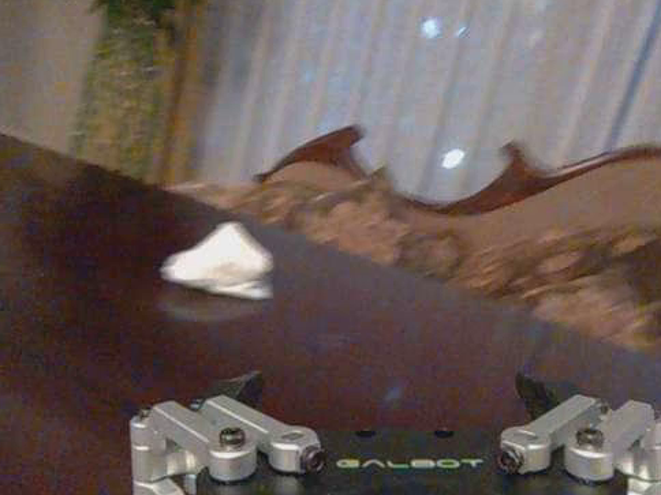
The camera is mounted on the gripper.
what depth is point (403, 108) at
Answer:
245.6 cm.
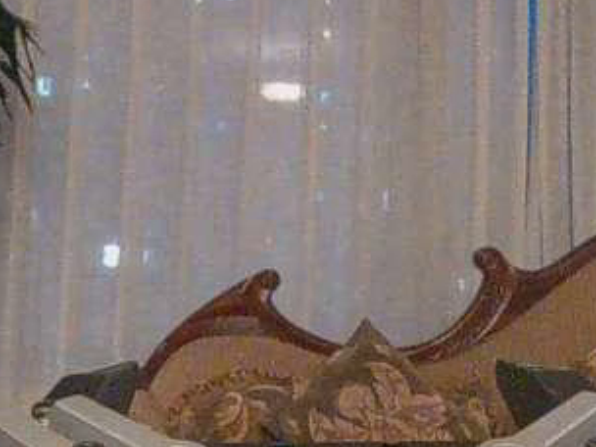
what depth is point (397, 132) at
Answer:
257.5 cm.
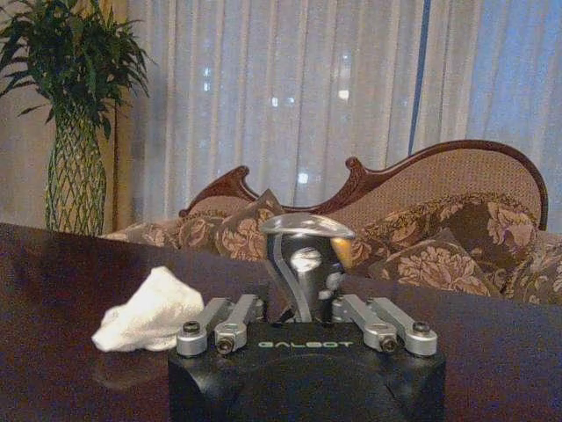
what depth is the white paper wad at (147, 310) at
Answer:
24.2 cm.
